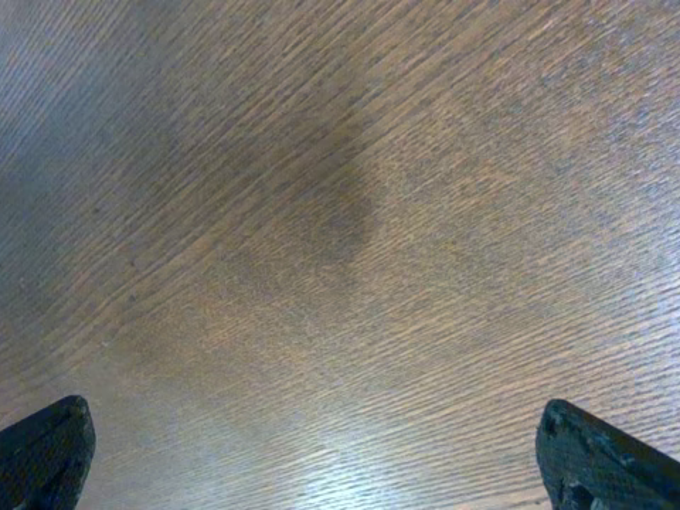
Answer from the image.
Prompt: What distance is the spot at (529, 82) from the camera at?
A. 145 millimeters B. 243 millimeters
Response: A

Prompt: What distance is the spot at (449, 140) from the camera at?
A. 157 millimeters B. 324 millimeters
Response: A

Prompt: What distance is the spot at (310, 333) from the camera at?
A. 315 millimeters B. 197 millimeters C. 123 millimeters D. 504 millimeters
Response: B

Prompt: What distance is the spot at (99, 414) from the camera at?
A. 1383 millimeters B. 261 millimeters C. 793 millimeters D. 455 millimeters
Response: B

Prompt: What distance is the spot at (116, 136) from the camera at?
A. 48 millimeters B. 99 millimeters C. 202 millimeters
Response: C

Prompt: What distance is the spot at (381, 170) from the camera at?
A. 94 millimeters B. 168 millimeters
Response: B

